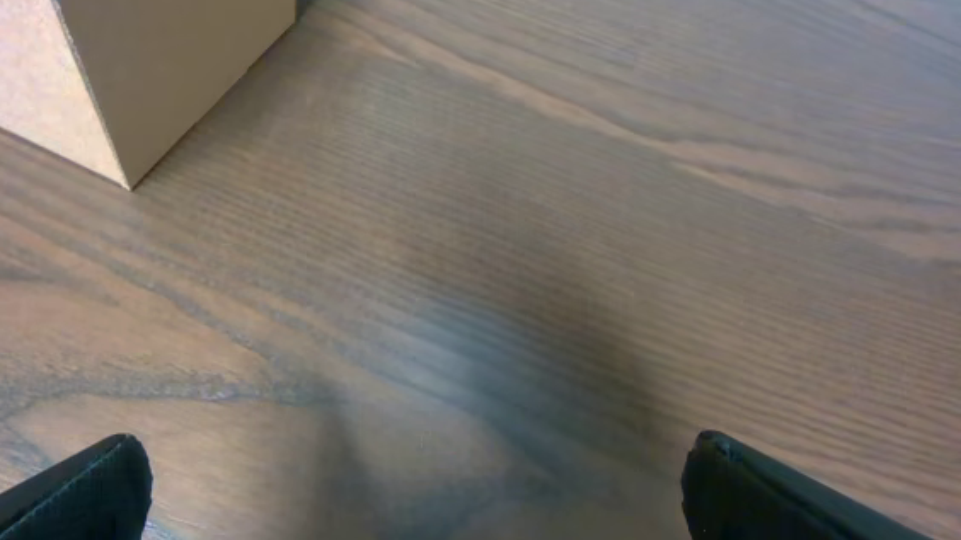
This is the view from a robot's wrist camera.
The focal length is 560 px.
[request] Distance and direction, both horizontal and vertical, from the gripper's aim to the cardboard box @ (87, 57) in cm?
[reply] left by 10.2 cm; up by 6.2 cm
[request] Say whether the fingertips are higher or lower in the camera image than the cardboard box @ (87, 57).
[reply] lower
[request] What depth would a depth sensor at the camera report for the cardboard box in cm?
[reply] 17.3 cm
